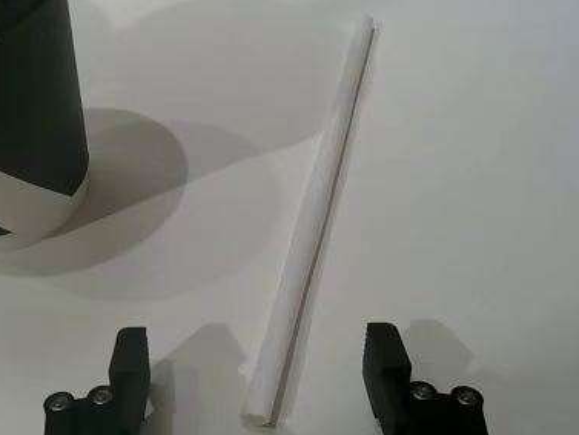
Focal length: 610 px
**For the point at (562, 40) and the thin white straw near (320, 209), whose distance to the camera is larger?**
The point at (562, 40), it's more distant.

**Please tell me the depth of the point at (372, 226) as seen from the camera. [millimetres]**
Maybe 221mm.

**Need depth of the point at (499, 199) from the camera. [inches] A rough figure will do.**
It's about 9in away.

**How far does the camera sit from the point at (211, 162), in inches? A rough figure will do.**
Around 10in.

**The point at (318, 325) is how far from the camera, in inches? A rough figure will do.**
The depth is 8in.

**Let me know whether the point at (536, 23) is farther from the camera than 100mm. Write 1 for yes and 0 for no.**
1

